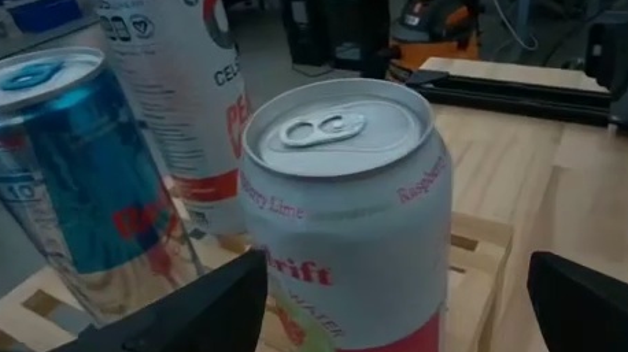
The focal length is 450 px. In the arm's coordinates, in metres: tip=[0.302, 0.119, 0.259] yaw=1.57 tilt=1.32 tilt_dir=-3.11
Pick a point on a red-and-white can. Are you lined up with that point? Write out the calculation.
Red-and-white can: pixel (351, 234)
Going straight down, the gripper lands: below the picture
Error right in the picture ≈ -0.013 m
Error up in the picture ≈ 0.009 m
Picture right, in the arm's axes = (cos(yaw), sin(yaw)) = (cos(1.57), sin(1.57)) = (0.001, 1.000)
Picture up, in the arm's axes = (-sin(yaw), cos(yaw)) = (-1.000, 0.001)
Move = error right · picture right + error up · picture up = -0.013 · (0.001, 1.000) + 0.009 · (-1.000, 0.001) = (-0.009, -0.013) m
Goal = tip + move = (0.302, 0.119) + (-0.009, -0.013) = (0.293, 0.106) m
Distance to move = √((-0.009)² + (-0.013)²) = 0.016 m
Lined up (within 0.02 m)? 0.016 < 0.02, so yes
